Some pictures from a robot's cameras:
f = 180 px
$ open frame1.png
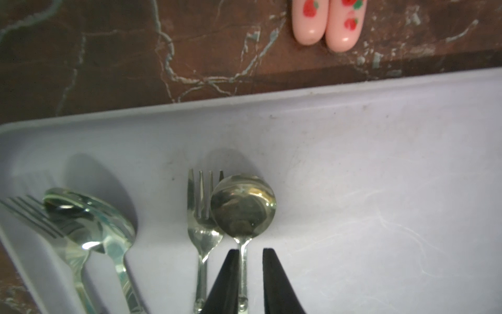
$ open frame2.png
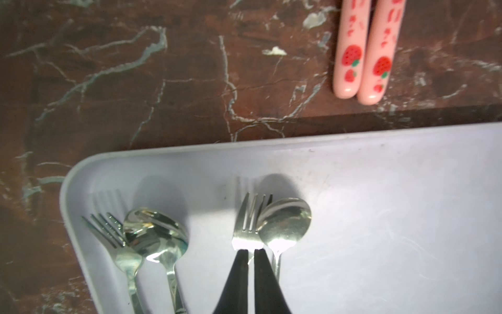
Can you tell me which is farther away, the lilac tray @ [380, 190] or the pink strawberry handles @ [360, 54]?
lilac tray
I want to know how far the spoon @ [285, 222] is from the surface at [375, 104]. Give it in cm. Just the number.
9.3
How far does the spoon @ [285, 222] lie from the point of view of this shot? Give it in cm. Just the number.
11.2
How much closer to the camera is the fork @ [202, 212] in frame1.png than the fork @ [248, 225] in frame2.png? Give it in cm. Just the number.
2.0
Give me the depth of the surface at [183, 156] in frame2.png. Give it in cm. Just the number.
11.3
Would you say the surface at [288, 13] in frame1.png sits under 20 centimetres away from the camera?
yes
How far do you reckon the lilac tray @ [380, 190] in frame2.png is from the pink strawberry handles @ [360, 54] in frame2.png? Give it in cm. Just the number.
8.9
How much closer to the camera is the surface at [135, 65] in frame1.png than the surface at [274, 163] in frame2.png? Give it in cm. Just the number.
2.8
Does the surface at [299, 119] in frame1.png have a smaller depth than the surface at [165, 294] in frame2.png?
yes
